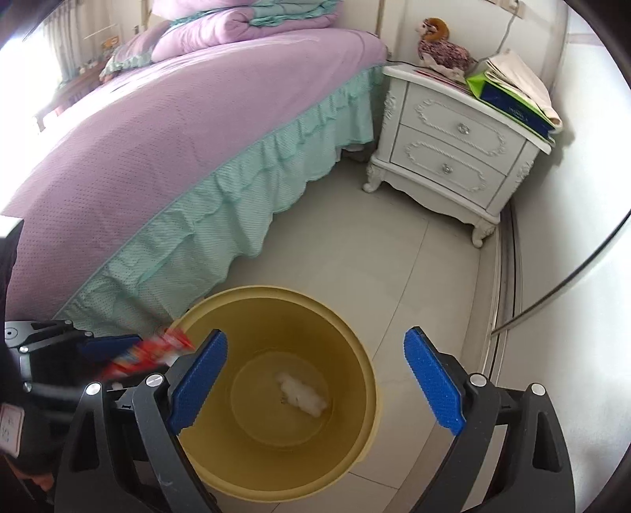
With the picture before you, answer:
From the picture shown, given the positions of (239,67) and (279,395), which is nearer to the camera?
(239,67)

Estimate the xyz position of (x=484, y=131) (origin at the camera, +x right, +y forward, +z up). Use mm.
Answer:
(447, 450, 352)

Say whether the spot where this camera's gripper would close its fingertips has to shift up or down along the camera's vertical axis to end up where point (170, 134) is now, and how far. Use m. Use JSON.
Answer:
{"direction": "up", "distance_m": 0.205}

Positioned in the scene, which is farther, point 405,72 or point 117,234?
point 405,72

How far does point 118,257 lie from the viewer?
0.818 feet

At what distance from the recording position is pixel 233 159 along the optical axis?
36.3 cm

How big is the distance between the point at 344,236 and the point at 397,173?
0.27 meters

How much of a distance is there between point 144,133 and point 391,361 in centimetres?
64.3

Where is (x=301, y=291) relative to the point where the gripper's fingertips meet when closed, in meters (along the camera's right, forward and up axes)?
(-0.036, 0.496, -0.032)

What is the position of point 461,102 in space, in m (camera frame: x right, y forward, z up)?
(0.374, 0.430, 0.416)

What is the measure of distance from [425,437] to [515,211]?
72.5 centimetres

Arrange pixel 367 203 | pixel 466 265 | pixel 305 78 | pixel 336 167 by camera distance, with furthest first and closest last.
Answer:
pixel 336 167, pixel 367 203, pixel 466 265, pixel 305 78

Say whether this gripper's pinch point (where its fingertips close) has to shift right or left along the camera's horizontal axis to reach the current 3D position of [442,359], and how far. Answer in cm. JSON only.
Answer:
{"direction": "right", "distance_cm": 4.6}

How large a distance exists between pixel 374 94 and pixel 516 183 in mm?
507

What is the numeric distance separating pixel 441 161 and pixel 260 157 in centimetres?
52.5

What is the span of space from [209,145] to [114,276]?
0.760 feet

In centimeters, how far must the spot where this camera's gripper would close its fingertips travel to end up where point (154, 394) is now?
9.0

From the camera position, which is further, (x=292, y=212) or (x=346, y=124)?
(x=292, y=212)

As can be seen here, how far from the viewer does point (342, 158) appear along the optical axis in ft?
3.16

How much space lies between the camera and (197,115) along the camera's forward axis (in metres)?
0.26

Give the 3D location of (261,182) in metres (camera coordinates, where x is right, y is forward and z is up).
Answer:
(-0.109, 0.466, 0.169)

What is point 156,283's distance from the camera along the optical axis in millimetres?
338

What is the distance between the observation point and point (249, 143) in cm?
37.2

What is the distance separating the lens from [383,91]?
0.61 m

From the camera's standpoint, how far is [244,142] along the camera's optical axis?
0.36 m

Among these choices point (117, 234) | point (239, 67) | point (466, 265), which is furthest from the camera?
point (466, 265)

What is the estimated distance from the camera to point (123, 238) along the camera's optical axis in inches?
9.72
